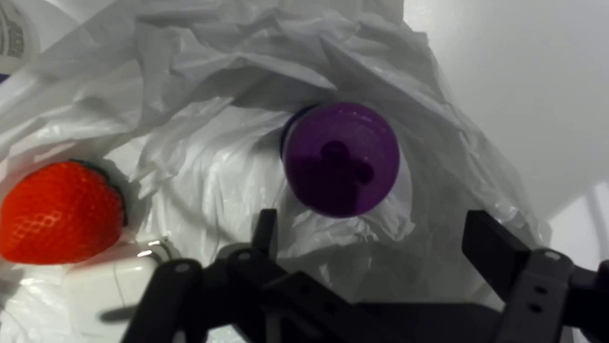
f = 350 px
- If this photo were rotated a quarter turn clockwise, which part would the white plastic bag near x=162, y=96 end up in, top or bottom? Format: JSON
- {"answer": "top"}
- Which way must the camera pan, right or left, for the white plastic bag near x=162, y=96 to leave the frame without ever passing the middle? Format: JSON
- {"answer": "right"}
